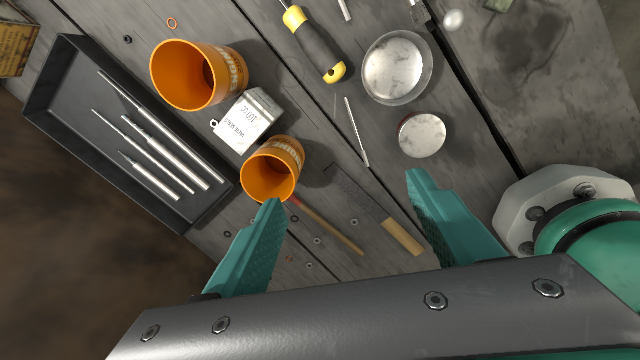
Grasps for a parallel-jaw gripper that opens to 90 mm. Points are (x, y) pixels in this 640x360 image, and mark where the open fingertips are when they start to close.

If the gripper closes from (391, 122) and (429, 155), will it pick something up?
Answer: Yes

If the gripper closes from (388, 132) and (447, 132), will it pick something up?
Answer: Yes

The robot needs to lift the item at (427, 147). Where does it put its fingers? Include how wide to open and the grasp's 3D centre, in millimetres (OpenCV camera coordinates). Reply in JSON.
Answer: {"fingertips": [[395, 152], [441, 110]], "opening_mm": 85, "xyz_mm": [145, -71, 374]}

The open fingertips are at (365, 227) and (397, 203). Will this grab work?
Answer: Yes

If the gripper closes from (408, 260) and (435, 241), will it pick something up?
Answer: No

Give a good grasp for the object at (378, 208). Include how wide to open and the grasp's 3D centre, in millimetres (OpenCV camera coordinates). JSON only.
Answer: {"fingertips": [[367, 220], [388, 204]], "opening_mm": 49, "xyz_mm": [101, 57, 444]}

